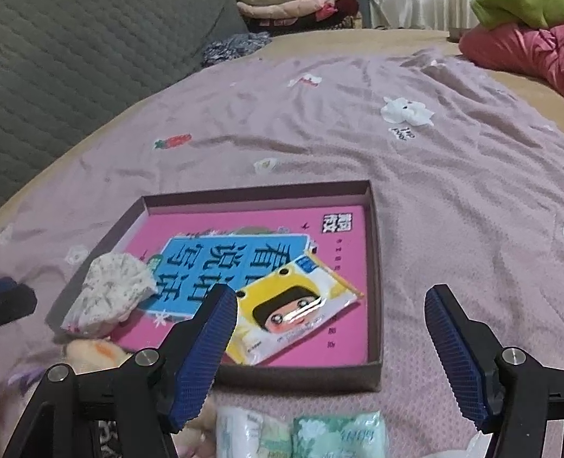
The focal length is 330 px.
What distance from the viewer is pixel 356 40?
1199 millimetres

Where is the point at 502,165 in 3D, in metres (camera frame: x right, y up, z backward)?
(0.284, 0.079, -0.360)

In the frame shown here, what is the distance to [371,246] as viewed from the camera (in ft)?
0.991

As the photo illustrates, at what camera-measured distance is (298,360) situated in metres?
0.229

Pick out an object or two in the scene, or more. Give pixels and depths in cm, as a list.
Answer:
- yellow cartoon tissue pack (296,313): 24.8 cm

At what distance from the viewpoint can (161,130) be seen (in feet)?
2.160

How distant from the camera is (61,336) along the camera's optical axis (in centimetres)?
26.0

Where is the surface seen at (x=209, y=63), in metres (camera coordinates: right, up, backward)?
(-0.331, 0.688, -1.274)

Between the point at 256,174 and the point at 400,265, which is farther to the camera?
the point at 256,174

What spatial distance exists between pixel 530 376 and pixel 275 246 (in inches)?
11.51

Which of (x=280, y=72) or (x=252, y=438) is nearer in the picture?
(x=252, y=438)

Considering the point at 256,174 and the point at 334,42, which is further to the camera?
the point at 334,42

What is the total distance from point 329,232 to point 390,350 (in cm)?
14.8

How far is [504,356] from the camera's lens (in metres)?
0.066

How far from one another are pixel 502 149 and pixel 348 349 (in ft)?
1.208

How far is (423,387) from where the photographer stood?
19.2 cm

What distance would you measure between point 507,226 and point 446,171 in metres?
0.117

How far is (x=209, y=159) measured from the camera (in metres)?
0.519
